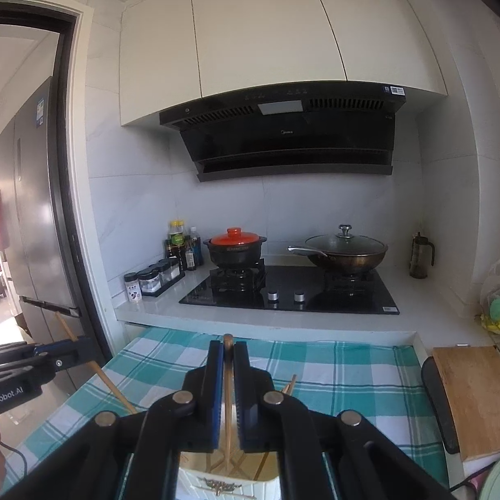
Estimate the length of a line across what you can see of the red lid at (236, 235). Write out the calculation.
Real size ~ 17.3 cm
Edge pixels: (213, 237), (257, 234)
Size in pixels = sqrt((257 - 213)**2 + (237 - 234)**2) = 44 px
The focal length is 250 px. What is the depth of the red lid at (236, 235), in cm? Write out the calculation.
Distance from the camera = focal length * real size / size in pixels = 250 * 17.3 / 44 = 98.3 cm
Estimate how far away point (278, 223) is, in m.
1.15
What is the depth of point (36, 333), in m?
1.27
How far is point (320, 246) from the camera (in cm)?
78.9
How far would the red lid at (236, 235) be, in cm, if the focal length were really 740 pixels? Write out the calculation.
Distance from the camera = focal length * real size / size in pixels = 740 * 17.3 / 44 = 291.0 cm
